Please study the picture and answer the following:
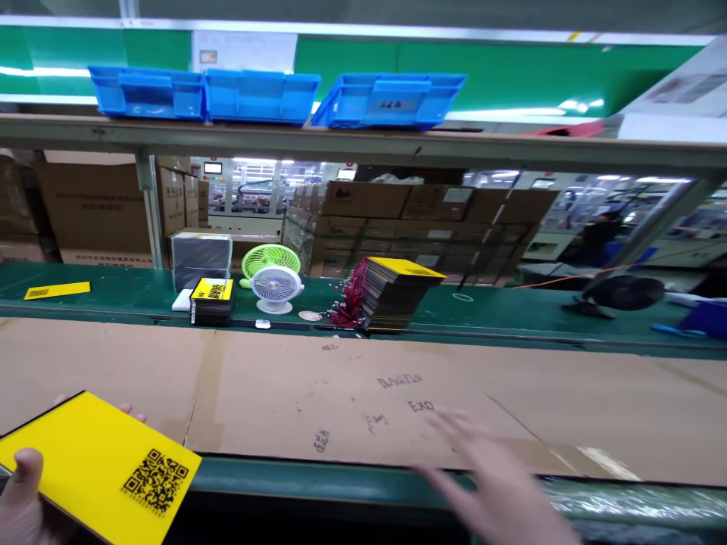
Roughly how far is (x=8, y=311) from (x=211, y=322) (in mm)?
636

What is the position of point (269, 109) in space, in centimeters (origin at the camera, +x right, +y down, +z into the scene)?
(-18.0, -46.4, 47.6)

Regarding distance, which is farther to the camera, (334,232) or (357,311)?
(334,232)

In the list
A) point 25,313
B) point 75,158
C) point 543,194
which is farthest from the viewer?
point 543,194

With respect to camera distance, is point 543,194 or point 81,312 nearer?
point 81,312

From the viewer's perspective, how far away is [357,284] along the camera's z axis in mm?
784

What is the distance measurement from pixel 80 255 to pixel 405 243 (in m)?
1.65

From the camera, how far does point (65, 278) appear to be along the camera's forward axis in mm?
563

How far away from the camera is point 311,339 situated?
660 mm

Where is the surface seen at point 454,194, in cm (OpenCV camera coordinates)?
(34.0, -43.5, 129.5)

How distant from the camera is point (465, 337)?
0.94 m

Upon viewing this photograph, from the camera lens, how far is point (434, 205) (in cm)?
127.2

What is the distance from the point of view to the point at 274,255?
0.86m

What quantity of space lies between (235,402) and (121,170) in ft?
3.79

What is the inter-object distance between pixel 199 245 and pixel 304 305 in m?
0.45

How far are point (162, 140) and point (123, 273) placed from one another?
72.8 cm

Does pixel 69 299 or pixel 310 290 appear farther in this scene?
pixel 310 290

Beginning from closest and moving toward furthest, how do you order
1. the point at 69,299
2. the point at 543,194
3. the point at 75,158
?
the point at 69,299, the point at 75,158, the point at 543,194

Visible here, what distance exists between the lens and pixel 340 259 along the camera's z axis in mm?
1286

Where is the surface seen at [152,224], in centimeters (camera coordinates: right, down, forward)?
(-82.6, -27.6, 74.9)

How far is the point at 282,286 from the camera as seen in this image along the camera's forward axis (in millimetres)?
680

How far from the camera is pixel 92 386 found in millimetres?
265

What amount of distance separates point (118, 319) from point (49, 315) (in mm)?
214
